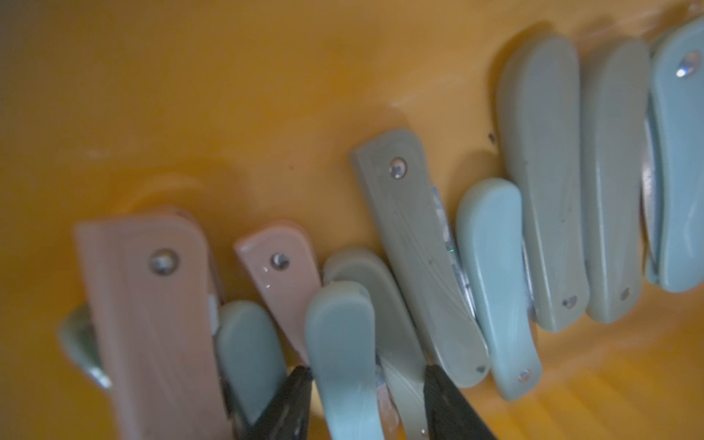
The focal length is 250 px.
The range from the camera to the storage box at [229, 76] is 2.6 inches.
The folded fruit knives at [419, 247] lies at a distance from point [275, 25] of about 2.8 inches.
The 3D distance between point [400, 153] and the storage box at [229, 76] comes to 2.0 inches.
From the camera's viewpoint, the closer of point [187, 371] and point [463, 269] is point [187, 371].
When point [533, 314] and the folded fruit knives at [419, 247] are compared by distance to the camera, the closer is the folded fruit knives at [419, 247].
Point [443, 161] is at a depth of 3.2 inches.
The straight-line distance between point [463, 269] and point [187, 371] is 3.4 inches.
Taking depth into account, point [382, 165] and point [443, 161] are 0.9 inches apart.
